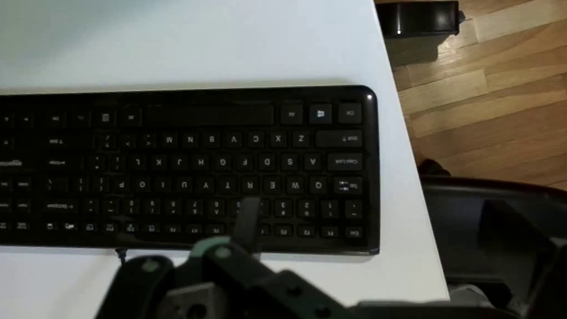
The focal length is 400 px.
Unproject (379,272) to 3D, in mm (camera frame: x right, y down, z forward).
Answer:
(81, 96, 339)

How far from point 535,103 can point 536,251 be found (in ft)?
3.331

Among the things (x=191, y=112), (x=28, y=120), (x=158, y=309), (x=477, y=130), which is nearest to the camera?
(x=158, y=309)

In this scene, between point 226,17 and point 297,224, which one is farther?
point 226,17

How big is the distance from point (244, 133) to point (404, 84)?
2.564 feet

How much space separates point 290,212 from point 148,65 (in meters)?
0.186

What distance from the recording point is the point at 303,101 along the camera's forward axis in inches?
13.27

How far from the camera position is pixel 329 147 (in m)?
0.327

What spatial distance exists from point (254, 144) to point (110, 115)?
13.3cm

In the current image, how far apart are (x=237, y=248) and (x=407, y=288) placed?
26.0 centimetres

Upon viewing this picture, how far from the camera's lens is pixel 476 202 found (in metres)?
0.374

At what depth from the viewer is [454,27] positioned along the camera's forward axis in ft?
2.996

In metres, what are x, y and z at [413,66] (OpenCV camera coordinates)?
(0.328, -0.234, 1.020)

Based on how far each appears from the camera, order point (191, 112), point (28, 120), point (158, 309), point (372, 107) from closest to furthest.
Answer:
point (158, 309) < point (372, 107) < point (191, 112) < point (28, 120)

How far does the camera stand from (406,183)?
1.103ft

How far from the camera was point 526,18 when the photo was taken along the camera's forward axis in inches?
38.32

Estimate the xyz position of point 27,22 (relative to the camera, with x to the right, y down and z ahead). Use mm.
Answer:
(-239, -128, 388)

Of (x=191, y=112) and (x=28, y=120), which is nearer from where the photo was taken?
(x=191, y=112)

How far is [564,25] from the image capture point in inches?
37.79

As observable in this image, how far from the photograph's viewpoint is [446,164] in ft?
3.320

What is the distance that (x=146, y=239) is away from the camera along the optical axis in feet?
1.144

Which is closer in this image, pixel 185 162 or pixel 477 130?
pixel 185 162

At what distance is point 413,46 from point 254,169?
0.820 m
